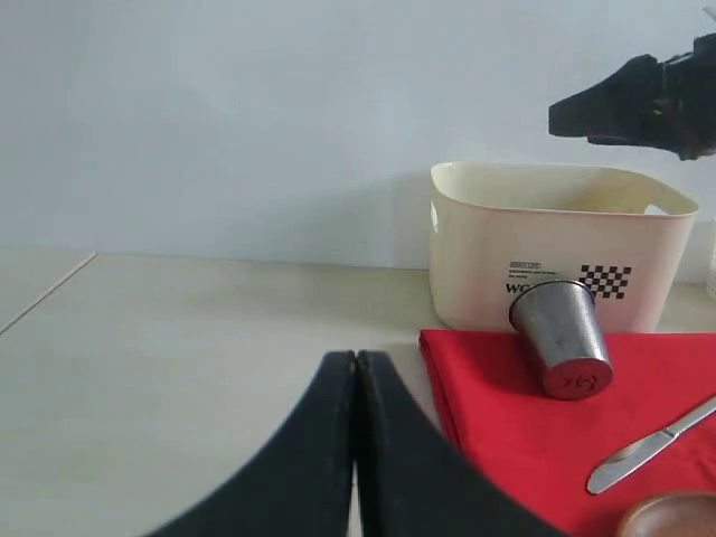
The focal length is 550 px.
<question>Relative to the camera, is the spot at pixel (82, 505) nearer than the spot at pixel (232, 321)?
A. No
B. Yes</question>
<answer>B</answer>
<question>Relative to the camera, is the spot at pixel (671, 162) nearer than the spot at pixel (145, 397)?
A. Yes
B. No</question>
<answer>B</answer>
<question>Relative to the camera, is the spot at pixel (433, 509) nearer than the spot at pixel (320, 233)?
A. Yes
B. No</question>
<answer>A</answer>
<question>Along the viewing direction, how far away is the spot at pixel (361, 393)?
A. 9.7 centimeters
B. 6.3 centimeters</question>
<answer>A</answer>
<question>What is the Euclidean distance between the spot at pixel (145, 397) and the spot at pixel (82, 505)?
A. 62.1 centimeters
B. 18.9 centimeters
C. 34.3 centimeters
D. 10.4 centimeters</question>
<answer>D</answer>
